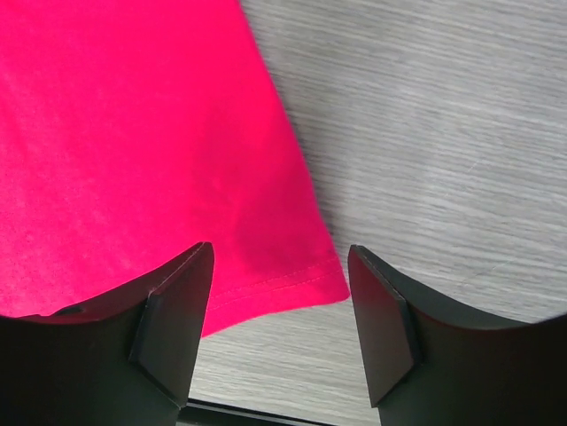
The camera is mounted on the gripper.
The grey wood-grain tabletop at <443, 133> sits 0.163 m from the camera.
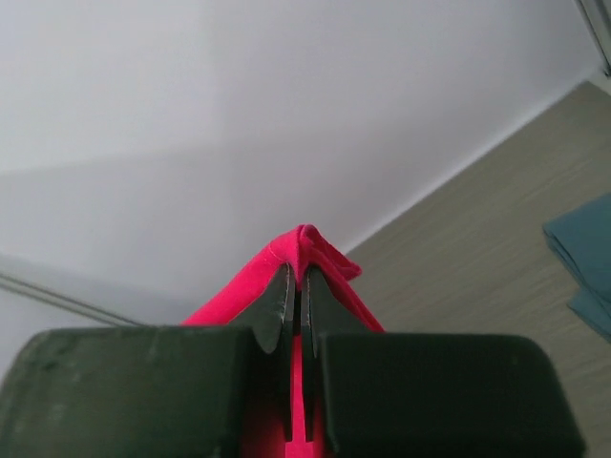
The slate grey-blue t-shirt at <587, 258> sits 0.465 m from the camera.
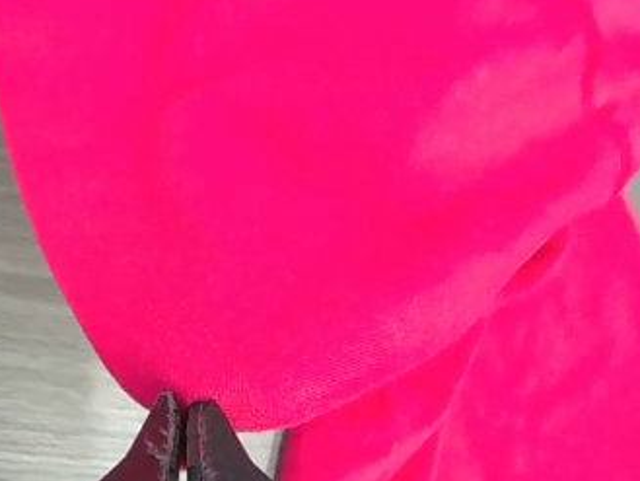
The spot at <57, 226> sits 0.226 m from the camera.
